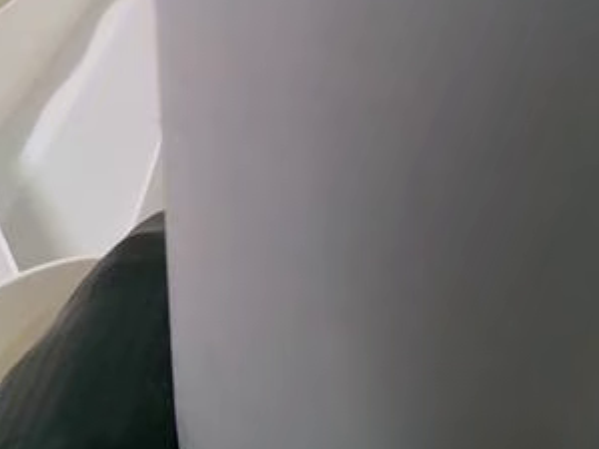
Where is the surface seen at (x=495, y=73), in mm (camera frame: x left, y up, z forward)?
(-12, 10, 51)

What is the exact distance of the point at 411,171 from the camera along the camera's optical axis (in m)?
0.06

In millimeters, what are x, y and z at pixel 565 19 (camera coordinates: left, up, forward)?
(-16, 13, 49)

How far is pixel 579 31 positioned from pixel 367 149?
16 mm

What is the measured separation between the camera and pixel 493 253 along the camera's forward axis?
0.185 feet

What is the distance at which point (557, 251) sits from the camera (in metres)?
0.06

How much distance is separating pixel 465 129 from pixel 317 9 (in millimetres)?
13

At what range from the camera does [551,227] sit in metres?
0.06

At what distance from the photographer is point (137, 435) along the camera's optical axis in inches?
2.31

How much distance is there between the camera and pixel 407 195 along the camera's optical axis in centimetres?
5.6

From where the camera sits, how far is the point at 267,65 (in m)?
0.06

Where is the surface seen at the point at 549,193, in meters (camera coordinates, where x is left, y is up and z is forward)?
(-0.017, 0.002, 0.054)

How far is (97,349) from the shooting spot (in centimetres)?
6.3

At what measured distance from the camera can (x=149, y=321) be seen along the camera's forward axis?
0.07 meters
